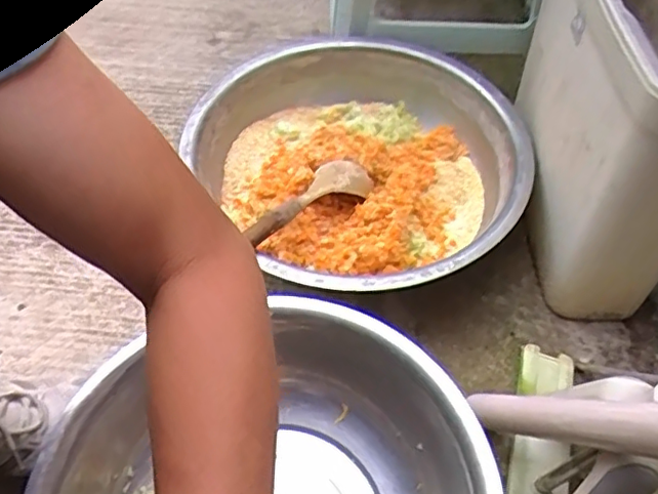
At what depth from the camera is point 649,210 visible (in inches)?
22.17

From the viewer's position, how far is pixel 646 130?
0.490 meters

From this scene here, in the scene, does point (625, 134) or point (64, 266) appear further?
point (64, 266)

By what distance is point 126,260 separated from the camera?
0.304 meters

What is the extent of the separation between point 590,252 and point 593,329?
0.098m

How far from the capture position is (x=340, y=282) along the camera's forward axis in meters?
0.610

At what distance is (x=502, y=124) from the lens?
75.1 cm

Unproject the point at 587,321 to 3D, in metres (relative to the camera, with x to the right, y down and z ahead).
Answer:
(0.287, 0.083, 0.701)

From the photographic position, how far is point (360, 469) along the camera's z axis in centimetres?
59.8

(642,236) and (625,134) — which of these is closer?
(625,134)

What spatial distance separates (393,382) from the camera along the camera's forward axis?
1.927 ft

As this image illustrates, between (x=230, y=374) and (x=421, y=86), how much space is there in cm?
62.7

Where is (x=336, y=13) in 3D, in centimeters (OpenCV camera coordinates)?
(1.1, -32.1, 87.0)

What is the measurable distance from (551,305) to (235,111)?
0.447 m

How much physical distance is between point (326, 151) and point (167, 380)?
0.503m

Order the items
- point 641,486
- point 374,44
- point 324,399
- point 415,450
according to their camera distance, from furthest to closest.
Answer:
1. point 374,44
2. point 324,399
3. point 415,450
4. point 641,486

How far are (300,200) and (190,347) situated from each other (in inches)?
15.62

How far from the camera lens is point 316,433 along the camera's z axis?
2.053 ft

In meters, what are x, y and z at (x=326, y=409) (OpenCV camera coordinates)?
(-0.003, 0.163, 0.633)

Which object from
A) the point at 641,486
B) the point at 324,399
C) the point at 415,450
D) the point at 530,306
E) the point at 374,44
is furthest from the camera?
the point at 374,44

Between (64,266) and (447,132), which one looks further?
(447,132)

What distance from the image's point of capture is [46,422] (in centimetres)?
56.7

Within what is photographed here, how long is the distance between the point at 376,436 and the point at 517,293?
0.246 m
